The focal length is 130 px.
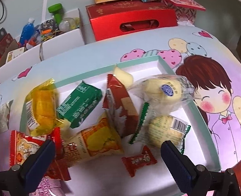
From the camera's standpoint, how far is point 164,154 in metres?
0.097

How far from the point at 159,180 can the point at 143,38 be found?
1.103 feet

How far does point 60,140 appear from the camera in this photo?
142 millimetres

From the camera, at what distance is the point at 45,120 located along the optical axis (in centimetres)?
16.9

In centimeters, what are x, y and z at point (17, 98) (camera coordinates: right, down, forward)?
(-27.3, -0.3, 25.6)

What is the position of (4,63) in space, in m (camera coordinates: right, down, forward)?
(-0.536, -0.175, 0.394)

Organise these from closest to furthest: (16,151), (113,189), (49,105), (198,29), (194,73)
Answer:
(16,151)
(113,189)
(49,105)
(194,73)
(198,29)

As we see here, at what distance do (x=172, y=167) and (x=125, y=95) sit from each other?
113 mm

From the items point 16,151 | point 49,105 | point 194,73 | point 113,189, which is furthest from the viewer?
point 194,73

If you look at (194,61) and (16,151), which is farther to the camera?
(194,61)

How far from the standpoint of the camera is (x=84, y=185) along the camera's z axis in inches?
5.72

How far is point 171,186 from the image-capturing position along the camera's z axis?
0.439 ft

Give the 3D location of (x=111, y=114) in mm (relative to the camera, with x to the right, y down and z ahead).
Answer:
(-12, 24, 178)

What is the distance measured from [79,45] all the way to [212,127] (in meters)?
0.415

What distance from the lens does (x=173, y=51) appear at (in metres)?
0.277

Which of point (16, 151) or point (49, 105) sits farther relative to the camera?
point (49, 105)

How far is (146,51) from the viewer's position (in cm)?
29.1

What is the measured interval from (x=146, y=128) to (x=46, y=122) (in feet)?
0.492

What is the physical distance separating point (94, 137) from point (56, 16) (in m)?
0.616

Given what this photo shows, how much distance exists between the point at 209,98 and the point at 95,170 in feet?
0.768

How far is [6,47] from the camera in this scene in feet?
1.385

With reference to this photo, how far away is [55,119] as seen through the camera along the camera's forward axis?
181 millimetres

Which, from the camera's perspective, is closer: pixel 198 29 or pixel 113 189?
pixel 113 189
